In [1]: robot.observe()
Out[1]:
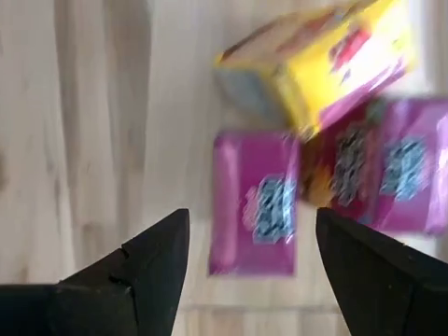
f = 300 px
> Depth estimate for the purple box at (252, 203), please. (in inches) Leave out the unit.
5.4
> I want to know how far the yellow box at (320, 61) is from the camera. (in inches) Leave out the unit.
5.3
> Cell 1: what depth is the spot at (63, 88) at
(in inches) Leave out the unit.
11.4
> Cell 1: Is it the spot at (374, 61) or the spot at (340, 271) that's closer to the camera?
spot at (340, 271)
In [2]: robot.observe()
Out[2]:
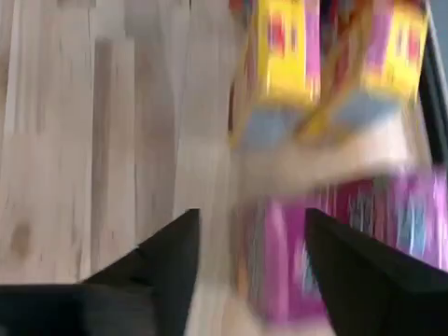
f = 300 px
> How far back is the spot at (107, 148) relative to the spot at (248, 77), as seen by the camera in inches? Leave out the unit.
4.2
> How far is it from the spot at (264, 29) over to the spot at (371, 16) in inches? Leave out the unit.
3.2
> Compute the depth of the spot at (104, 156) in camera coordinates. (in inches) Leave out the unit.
12.8
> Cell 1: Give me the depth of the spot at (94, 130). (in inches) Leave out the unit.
11.6
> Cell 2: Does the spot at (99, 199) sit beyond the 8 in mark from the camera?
yes
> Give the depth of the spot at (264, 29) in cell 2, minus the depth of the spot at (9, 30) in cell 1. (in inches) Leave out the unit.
-3.7
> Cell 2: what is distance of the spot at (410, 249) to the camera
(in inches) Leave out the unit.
6.8
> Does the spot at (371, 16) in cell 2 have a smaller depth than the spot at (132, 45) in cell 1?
yes
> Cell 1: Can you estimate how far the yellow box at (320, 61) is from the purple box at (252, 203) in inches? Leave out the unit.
2.8
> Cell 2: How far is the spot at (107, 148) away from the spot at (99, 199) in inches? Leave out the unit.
2.2
